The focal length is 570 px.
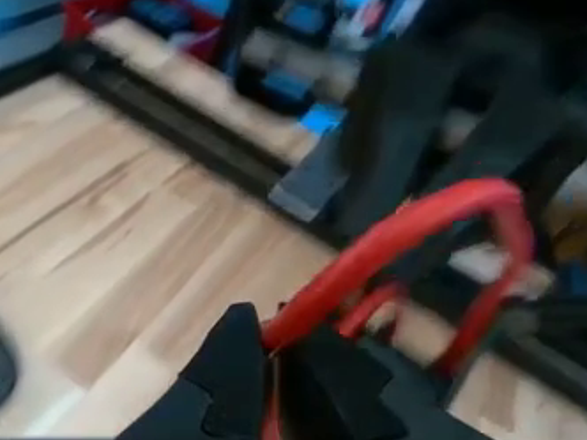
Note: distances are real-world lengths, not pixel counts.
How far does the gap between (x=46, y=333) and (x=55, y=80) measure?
334 mm

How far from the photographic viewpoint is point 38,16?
2350mm

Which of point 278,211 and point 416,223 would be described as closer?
point 416,223

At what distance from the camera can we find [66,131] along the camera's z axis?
1.811 feet

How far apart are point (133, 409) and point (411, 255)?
276mm

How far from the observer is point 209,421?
2.41 inches

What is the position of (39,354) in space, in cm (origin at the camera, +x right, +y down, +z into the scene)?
(-17.6, 9.3, 37.2)

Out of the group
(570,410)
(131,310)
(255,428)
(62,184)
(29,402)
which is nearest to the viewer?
(255,428)

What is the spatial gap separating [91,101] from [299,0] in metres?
0.450

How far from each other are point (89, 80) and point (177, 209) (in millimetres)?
196

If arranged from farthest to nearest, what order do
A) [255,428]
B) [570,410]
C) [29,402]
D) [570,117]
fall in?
[570,410]
[29,402]
[570,117]
[255,428]

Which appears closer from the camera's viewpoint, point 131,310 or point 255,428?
point 255,428

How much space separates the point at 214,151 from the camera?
601 millimetres

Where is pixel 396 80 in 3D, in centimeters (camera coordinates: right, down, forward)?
(3.4, -4.7, 20.2)

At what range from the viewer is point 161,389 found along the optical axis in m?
0.395

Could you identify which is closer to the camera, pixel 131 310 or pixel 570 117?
pixel 570 117

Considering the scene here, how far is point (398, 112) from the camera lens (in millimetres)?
200

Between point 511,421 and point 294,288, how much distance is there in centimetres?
21.5

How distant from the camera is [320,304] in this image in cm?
9.0

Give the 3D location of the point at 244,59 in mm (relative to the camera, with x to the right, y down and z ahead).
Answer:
(-20, -63, 226)

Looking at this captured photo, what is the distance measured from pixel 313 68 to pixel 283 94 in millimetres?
17

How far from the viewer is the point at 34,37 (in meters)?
2.222

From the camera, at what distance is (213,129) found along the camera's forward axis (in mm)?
628
